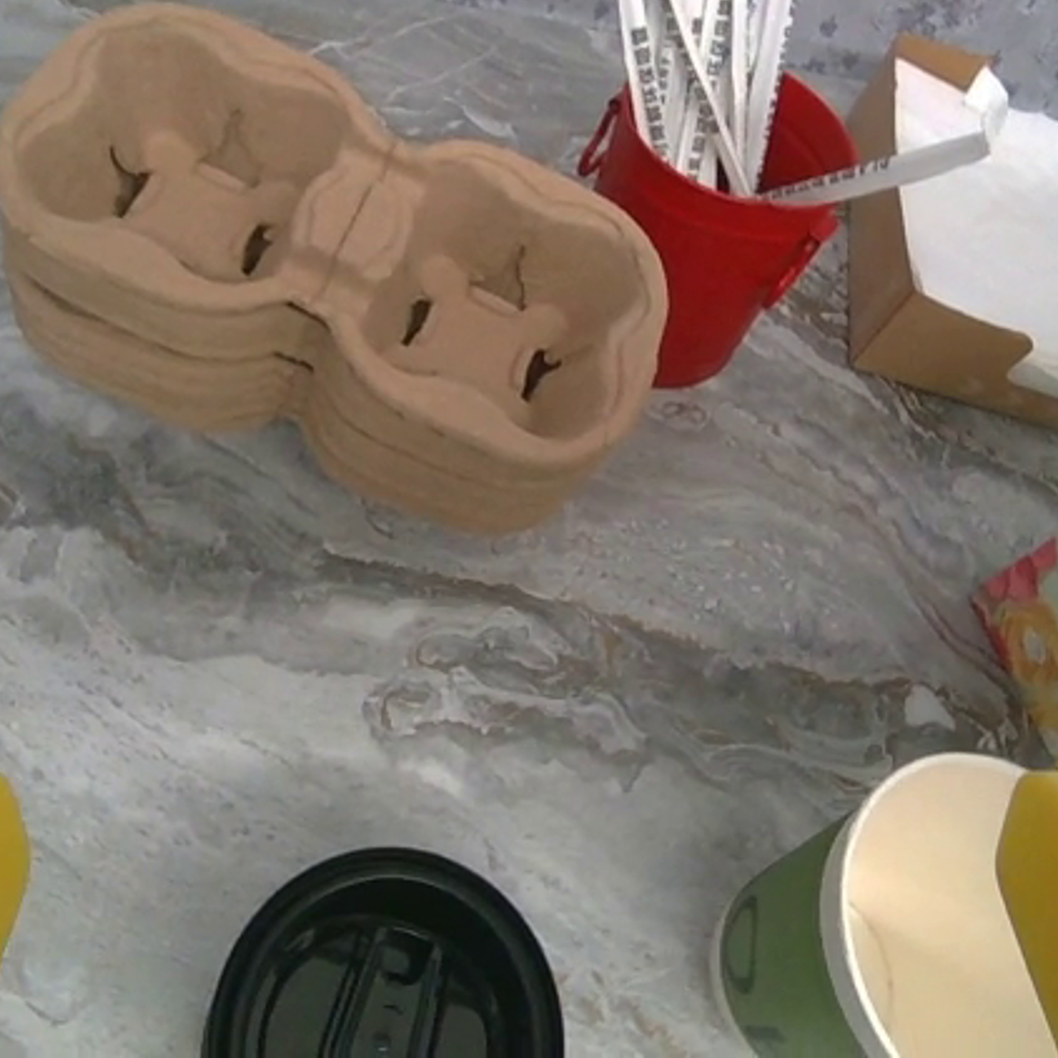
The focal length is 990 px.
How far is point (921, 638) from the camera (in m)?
0.416
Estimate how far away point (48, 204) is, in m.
0.297
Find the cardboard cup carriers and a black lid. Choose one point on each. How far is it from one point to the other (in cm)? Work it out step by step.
Cardboard cup carriers: at (332, 269), depth ≈ 30.4 cm
Black lid: at (384, 958), depth ≈ 26.9 cm
Gap in the image plane ≈ 19.7 cm
Depth gap = 30.4 - 26.9 = 3.5 cm
Distance = √(gap in the image plane² + depth gap²) = √(19.7² + 3.5²) = 20.0 cm
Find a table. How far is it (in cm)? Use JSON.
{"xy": [58, 607], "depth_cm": 35.2}
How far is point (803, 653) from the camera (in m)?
0.401
